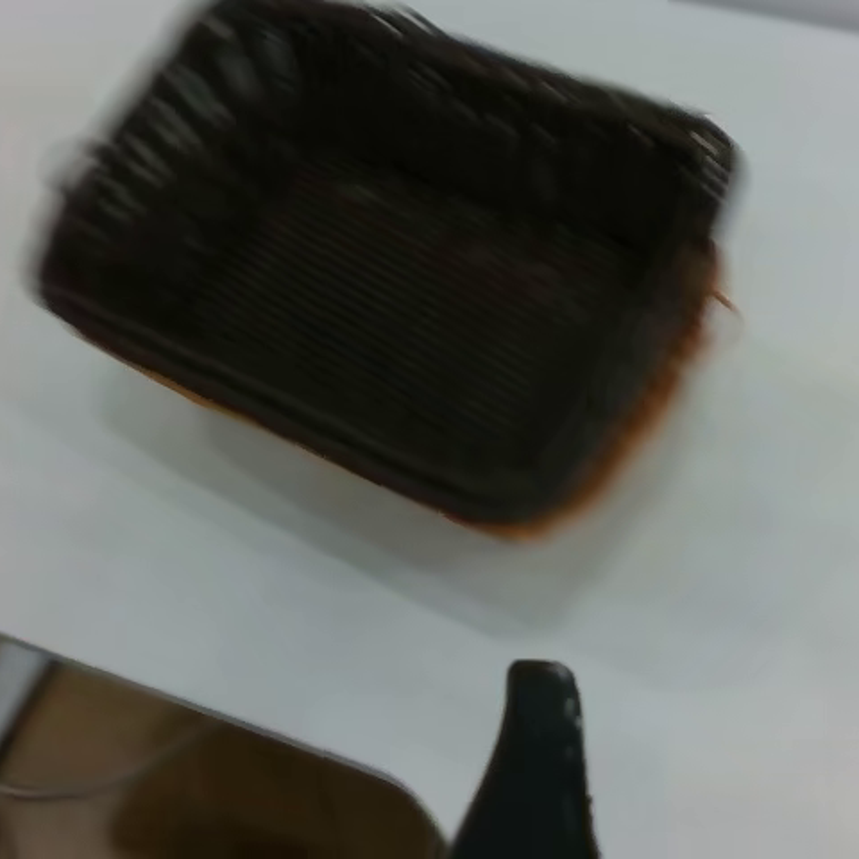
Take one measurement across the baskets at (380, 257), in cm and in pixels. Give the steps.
True span ≈ 22.3 cm
Endpoints: (312, 449), (458, 40)
Apparent span = √((458 − 312)² + (449 − 40)²) = 434 px
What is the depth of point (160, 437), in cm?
62.8
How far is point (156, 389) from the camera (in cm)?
64.4
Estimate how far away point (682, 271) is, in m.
0.464
